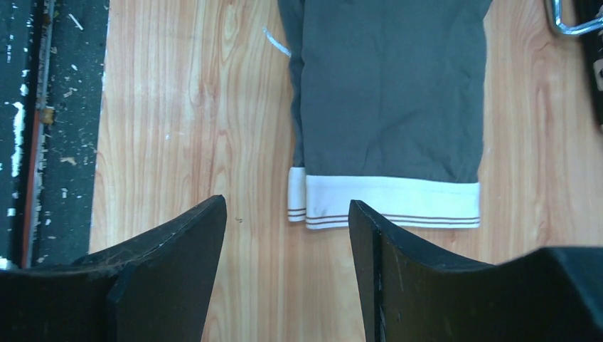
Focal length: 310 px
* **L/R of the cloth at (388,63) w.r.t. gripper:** right
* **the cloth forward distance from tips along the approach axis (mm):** 127
